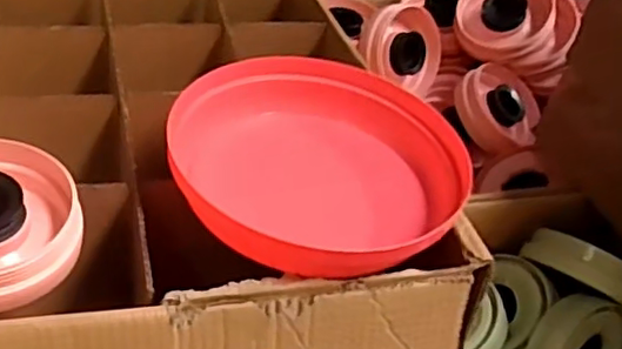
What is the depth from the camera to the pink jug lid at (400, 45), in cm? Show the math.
Edge pixels: (365, 27), (439, 67)
Physical size across the line of sight ≈ 12.1 cm
Size in pixels = √((439 − 365)² + (67 − 27)²) = 84 px
Focal length ≈ 710 px
Depth = focal length × physical size ÷ size in pixels = 710 × 12.1 ÷ 84 = 102.3 cm
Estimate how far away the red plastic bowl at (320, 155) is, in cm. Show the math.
Edge pixels: (167, 163), (472, 163)
Physical size across the line of sight ≈ 24.2 cm
Size in pixels = 472 − 167 = 305 px
Depth = focal length × physical size ÷ size in pixels = 710 × 24.2 ÷ 305 = 56.3 cm
